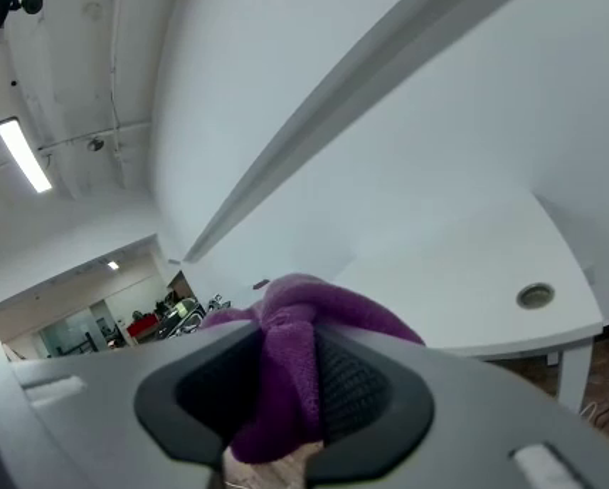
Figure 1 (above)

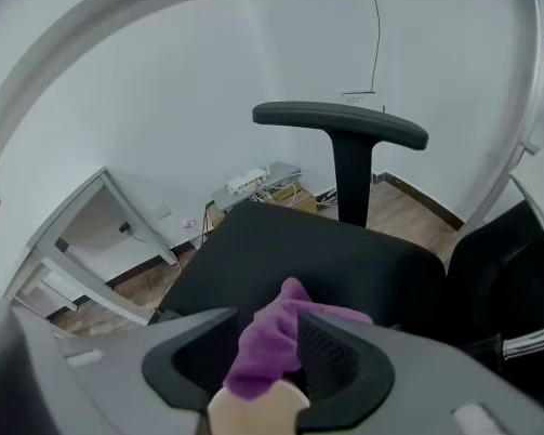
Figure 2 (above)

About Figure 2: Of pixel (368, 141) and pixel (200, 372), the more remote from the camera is pixel (368, 141).
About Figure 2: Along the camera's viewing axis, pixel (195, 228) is 2.8 ft out.
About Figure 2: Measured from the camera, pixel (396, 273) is 0.6 ft away.
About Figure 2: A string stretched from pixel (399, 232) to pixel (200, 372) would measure 3.4 ft.
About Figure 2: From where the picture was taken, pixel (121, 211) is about 2.4 ft away.
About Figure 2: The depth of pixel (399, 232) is 2.5 ft.
